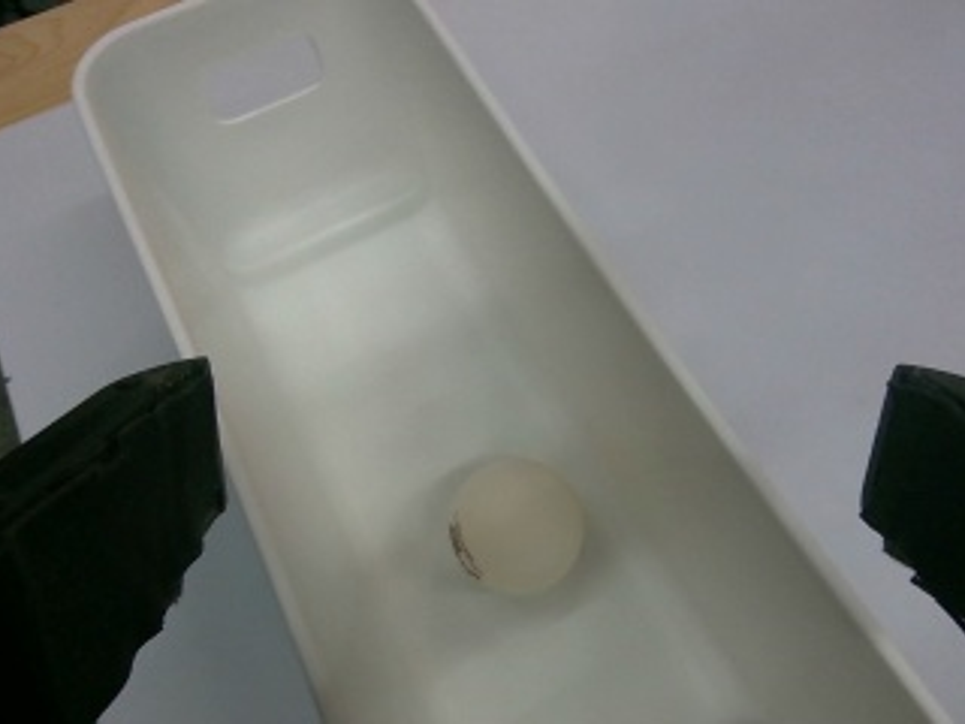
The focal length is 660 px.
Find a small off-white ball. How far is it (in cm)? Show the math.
Pixel: (517, 529)
Edges: (450, 527), (586, 527)
Size in the image = 586 - 450 = 136 px
Physical size ≈ 4.5 cm
Distance from the camera = focal length * physical size / size in the image = 660 * 4.5 / 136 = 21.8 cm
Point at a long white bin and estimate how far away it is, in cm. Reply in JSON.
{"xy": [568, 227], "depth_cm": 15.6}
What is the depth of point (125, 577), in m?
0.067
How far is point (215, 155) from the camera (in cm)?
23.0
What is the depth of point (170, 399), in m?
0.075
